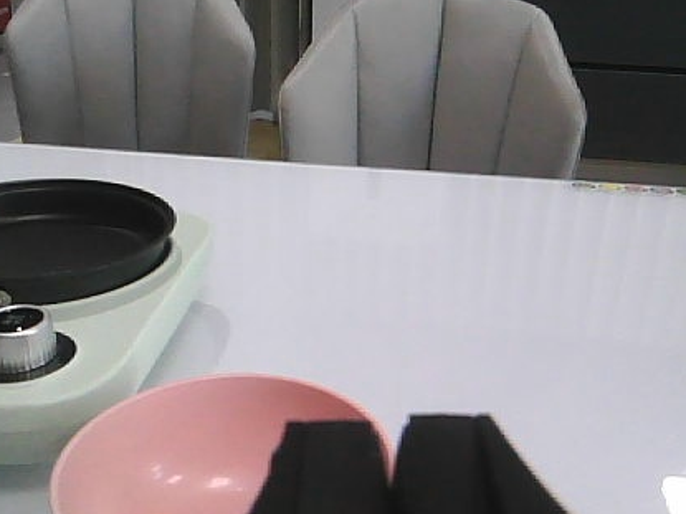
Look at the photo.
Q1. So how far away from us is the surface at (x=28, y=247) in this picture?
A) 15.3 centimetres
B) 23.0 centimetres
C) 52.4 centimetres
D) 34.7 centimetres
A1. C

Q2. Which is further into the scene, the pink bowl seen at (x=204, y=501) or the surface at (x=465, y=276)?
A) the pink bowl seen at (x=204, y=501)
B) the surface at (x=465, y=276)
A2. B

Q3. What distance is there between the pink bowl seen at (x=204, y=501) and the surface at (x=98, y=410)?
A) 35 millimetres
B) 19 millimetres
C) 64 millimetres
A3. C

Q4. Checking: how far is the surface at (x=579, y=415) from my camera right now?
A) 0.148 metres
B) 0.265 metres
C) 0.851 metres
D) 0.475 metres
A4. D

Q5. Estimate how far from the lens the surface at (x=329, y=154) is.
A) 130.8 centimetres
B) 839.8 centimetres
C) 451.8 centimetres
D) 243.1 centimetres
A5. A

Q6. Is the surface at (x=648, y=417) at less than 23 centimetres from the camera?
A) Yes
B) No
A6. B

